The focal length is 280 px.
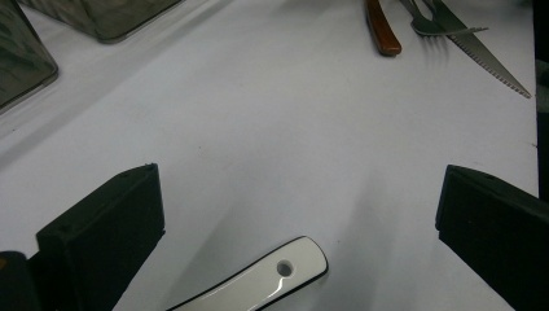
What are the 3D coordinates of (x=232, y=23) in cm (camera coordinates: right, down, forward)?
(-3.2, -10.0, 21.2)

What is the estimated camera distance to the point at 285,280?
0.103 m

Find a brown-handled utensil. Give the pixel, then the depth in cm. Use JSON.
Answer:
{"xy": [381, 30], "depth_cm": 21.2}

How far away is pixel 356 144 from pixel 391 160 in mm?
20

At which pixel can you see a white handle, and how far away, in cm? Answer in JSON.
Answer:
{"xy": [259, 283], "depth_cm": 10.0}

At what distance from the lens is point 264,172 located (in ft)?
0.462

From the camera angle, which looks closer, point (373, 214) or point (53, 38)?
point (373, 214)

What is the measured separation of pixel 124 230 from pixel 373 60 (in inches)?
7.60

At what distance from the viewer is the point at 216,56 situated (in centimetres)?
18.8

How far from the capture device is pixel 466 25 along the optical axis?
0.792 ft

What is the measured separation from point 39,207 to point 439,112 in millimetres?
220

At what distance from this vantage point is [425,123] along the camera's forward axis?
171mm

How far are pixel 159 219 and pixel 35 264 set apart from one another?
0.033 m

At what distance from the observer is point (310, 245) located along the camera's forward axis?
11.7 centimetres

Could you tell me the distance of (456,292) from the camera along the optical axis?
0.385 feet

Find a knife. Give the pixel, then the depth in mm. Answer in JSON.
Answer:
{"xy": [483, 55], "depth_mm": 217}

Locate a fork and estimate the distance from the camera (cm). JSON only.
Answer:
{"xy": [439, 23], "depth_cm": 23.2}

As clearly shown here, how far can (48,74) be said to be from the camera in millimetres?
158

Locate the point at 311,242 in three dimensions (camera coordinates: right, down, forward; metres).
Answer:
(0.016, 0.037, 0.118)

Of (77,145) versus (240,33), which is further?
(240,33)

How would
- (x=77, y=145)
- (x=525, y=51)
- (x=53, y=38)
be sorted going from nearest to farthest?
(x=77, y=145), (x=53, y=38), (x=525, y=51)
